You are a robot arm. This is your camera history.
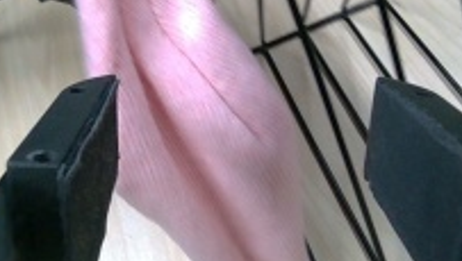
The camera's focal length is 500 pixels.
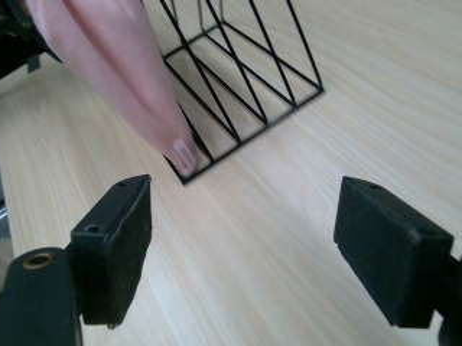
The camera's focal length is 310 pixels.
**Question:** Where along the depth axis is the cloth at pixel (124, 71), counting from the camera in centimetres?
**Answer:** roughly 20.8 cm

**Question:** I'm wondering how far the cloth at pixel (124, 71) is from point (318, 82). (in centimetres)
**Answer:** roughly 18.1 cm

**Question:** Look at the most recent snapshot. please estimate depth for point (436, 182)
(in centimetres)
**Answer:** roughly 23.2 cm

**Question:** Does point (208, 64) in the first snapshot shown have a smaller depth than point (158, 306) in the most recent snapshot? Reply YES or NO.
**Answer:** YES

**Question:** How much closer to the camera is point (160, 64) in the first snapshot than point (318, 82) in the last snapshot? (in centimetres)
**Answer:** 13.8 cm

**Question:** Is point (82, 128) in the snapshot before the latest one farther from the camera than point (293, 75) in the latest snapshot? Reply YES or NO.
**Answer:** NO

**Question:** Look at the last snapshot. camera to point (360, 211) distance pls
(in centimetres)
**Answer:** roughly 9.3 cm

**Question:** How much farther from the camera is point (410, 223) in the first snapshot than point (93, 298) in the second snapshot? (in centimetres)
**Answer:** 2.3 cm

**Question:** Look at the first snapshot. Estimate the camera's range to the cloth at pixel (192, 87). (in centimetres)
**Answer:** roughly 16.2 cm

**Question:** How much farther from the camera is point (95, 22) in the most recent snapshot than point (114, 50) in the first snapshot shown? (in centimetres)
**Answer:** 3.0 cm

